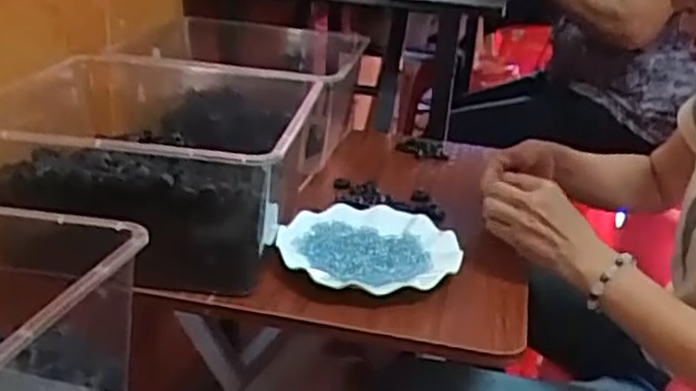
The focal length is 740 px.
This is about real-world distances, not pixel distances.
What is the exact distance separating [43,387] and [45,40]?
1.748 ft

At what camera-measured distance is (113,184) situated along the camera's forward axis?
2.093 feet

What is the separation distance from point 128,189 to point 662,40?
0.933 meters

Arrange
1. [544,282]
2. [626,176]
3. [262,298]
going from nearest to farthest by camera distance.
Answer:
[262,298]
[544,282]
[626,176]

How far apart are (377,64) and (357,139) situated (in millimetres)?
921

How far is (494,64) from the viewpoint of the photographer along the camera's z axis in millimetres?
2141

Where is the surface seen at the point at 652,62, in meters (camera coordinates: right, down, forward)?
(0.500, -0.217, 1.219)

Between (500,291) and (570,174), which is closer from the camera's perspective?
(500,291)

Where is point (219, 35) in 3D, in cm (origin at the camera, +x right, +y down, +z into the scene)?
(-19.9, -24.7, 118.1)

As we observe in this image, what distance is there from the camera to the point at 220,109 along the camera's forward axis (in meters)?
1.037

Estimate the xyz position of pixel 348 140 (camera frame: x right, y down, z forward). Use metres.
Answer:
(0.001, -0.080, 1.109)

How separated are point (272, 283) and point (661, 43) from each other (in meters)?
0.845

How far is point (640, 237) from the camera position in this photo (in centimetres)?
101.1

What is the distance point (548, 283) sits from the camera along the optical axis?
83.8cm

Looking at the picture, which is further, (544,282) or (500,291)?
(544,282)

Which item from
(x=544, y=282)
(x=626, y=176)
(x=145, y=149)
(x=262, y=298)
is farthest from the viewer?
(x=626, y=176)

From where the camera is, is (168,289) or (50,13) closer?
(168,289)

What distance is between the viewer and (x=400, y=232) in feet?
2.602

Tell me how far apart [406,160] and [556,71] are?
1.503ft

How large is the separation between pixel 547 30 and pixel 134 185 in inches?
82.12

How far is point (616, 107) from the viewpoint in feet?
3.987

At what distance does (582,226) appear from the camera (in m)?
0.688

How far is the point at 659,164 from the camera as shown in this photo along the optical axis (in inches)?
38.31
